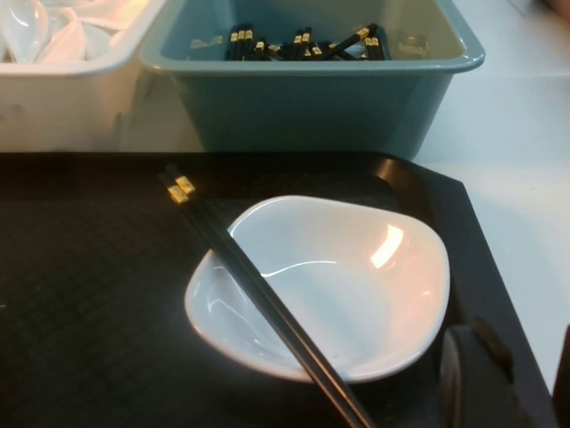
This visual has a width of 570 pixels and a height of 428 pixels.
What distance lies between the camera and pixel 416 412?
0.242m

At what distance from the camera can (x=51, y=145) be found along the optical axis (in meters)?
0.416

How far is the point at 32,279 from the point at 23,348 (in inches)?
2.08

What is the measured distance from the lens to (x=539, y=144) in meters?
0.427

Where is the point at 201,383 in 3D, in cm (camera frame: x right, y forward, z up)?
(-4.0, 26.3, -8.2)

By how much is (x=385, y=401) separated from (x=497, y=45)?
0.484 metres

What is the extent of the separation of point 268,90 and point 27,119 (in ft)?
0.562

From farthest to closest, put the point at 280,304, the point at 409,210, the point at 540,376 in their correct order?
the point at 409,210 → the point at 280,304 → the point at 540,376

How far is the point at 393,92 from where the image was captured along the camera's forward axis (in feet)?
1.171

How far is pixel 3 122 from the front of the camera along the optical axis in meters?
0.396

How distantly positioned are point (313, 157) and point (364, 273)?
0.413 feet

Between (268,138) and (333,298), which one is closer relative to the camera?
(333,298)

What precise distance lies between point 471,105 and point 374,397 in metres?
0.326

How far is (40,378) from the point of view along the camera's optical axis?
0.272 meters

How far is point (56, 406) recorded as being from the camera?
0.850ft

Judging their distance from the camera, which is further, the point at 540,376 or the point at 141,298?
the point at 141,298

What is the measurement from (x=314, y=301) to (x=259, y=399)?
0.063 meters

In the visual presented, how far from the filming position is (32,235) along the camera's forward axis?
14.17 inches

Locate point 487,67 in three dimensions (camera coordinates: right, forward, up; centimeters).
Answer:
(21.0, 54.8, 15.2)

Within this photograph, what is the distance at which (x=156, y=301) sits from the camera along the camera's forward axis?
1.011ft

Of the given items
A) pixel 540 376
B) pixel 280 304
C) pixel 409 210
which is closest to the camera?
pixel 540 376

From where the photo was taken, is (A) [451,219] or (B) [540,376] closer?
(B) [540,376]

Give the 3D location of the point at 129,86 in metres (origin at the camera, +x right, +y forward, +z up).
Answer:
(-0.114, 0.408, 0.094)
